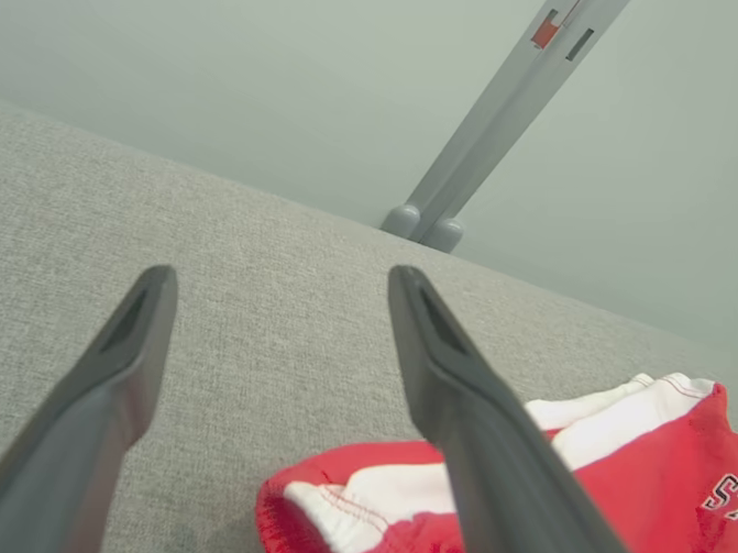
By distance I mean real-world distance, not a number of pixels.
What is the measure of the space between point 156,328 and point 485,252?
28.33 inches

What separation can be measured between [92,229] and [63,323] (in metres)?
0.059

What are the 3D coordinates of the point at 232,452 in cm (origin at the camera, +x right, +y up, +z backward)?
(-4.8, -6.3, -18.9)

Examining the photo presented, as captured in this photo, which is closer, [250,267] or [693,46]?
[250,267]

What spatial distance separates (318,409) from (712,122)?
2.160 feet

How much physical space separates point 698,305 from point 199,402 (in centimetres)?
89.7

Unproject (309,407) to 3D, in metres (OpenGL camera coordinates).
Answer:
(-0.024, -0.054, -0.222)

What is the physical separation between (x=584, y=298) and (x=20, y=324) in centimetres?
81.6

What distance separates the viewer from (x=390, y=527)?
0.484 feet

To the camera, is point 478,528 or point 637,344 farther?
point 637,344

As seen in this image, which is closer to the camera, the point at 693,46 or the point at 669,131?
the point at 693,46

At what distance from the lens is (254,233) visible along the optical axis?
0.964 ft

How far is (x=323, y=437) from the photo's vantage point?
21.5cm

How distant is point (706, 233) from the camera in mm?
802

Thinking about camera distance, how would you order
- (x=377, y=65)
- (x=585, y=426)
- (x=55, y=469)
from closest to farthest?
1. (x=55, y=469)
2. (x=585, y=426)
3. (x=377, y=65)

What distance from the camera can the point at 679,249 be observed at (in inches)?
32.14

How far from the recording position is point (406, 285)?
101 millimetres

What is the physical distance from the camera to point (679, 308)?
0.902 m

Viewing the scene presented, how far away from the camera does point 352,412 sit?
0.758 feet

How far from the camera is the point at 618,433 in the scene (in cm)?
28.3

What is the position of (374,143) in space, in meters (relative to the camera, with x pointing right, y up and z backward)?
(0.006, 0.155, -0.632)

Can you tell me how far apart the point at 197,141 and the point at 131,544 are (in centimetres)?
51.6

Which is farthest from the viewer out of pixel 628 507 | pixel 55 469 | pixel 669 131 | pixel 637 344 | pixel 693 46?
pixel 669 131
